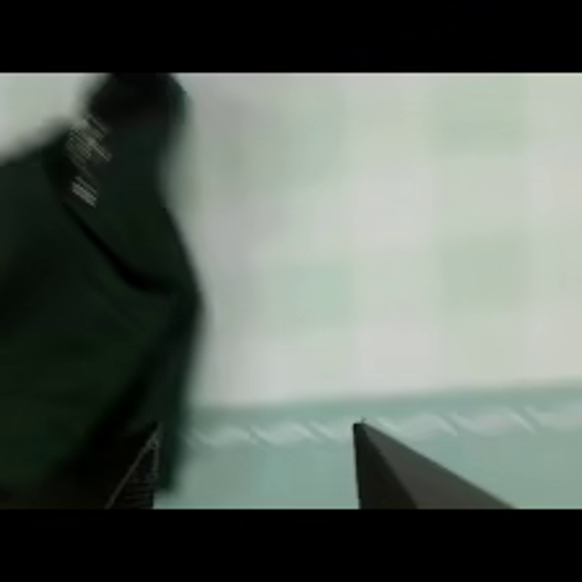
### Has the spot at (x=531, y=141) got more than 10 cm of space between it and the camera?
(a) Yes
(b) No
a

